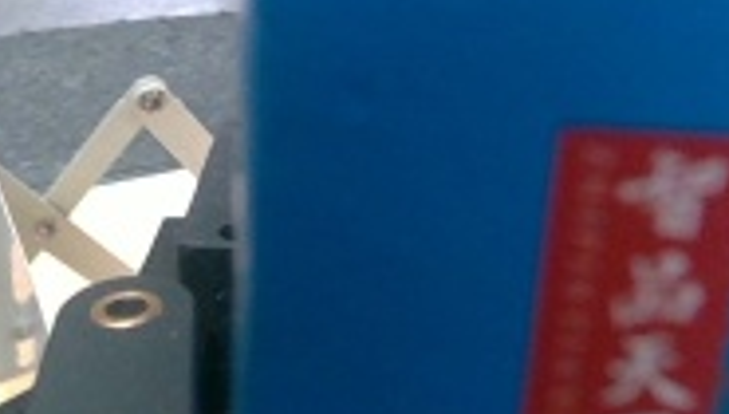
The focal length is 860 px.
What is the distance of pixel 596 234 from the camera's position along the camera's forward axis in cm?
5.7

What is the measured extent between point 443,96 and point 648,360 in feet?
0.076

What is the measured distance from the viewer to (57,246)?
0.296 meters

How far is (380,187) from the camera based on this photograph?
0.184 feet

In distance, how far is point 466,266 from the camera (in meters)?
0.058

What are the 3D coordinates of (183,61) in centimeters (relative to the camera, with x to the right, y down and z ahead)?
(-32.8, -26.5, 152.1)

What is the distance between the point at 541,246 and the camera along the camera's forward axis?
0.187 feet

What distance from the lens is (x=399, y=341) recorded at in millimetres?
60

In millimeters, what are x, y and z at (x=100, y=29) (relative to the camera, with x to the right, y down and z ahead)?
(-486, -327, 1534)

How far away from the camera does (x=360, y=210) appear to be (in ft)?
0.186

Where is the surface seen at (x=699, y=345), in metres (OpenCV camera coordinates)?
(0.022, 0.009, 0.059)

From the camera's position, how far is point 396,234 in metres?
0.057

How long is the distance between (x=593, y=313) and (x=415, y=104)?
0.73 inches

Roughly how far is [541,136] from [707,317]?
0.017 metres

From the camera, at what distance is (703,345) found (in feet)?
0.194

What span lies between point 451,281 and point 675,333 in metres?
0.015
